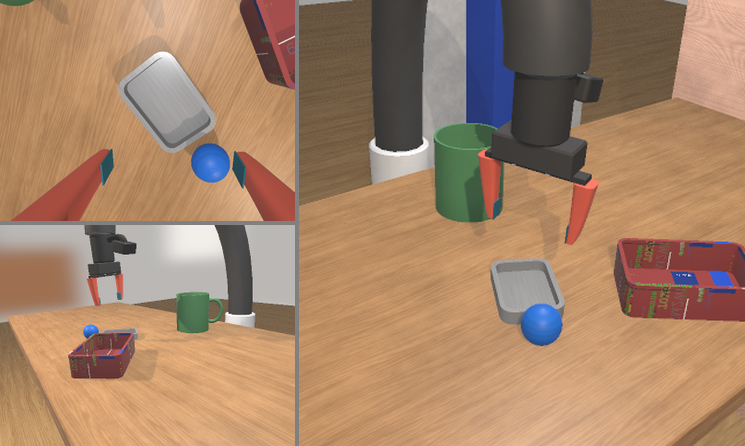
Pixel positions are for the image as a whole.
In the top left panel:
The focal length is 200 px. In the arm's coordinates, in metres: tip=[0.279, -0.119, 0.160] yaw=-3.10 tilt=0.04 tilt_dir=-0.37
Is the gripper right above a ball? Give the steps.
Ball: at (210, 163)
Spot straight below the gripper: (176, 118)
Offset right in the picture ≈ 0.034 m
Offset up in the picture ≈ -0.033 m
Picture right, in the arm's axes = (cos(yaw), sin(yaw)) = (cos(-3.10), sin(-3.10)) = (-0.999, -0.042)
Picture up, in the arm's axes = (-sin(yaw), cos(yaw)) = (0.042, -0.999)
Move = offset right × picture right + offset up × picture up = 0.034 × (-0.999, -0.042) + (-0.033) × (0.042, -0.999) = (-0.035, 0.032) m
New position = tip + move = (0.279, -0.119) + (-0.035, 0.032) = (0.244, -0.087) m
Length of the move = √((-0.035)² + 0.032²) = 0.047 m
Lined up (within 0.02 m)? 0.047 ≥ 0.02, so no
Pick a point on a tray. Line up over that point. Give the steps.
Tray: at (167, 103)
Spot straight below the gripper: (176, 118)
Offset right in the picture ≈ -0.010 m
Offset up in the picture ≈ 0.016 m
Picture right, in the arm's axes = (cos(yaw), sin(yaw)) = (cos(-3.10), sin(-3.10)) = (-0.999, -0.042)
Picture up, in the arm's axes = (-sin(yaw), cos(yaw)) = (0.042, -0.999)
Move = offset right × picture right + offset up × picture up = -0.010 × (-0.999, -0.042) + 0.016 × (0.042, -0.999) = (0.011, -0.016) m
New position = tip + move = (0.279, -0.119) + (0.011, -0.016) = (0.290, -0.135) m
Length of the move = √(0.011² + (-0.016)²) = 0.019 m
Lined up to begin with (within 0.02 m)? 0.019 < 0.02, so yes
